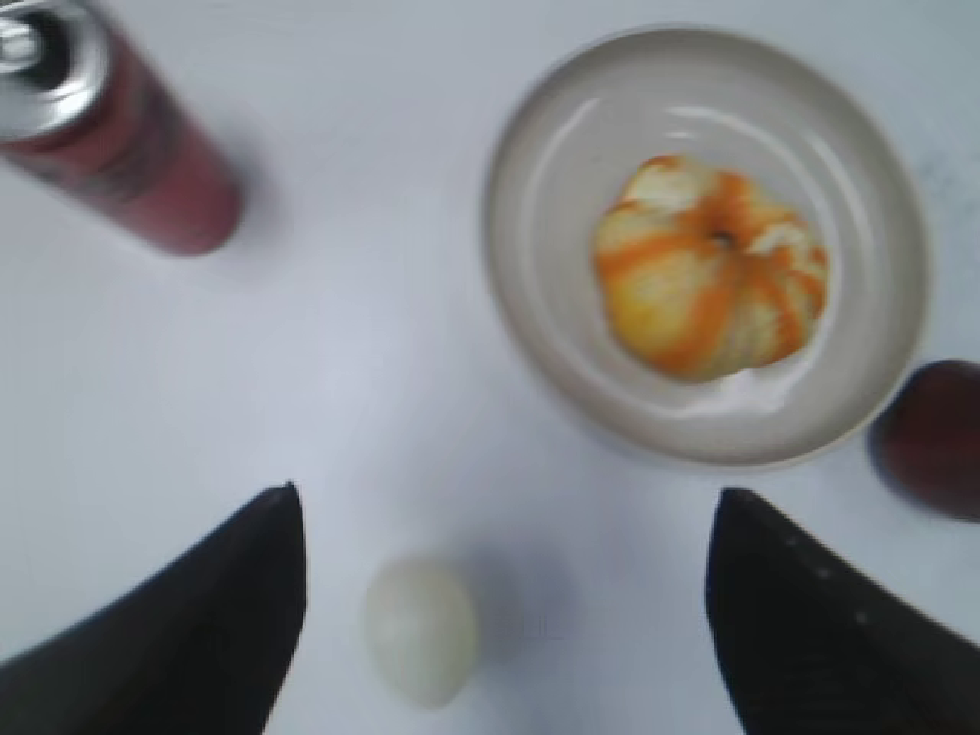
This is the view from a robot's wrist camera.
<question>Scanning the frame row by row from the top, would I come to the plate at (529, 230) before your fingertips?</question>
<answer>yes</answer>
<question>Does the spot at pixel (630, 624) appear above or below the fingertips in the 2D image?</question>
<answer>below</answer>
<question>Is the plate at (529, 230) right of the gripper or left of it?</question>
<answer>right</answer>
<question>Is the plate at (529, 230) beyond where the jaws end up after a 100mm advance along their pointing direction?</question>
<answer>yes</answer>
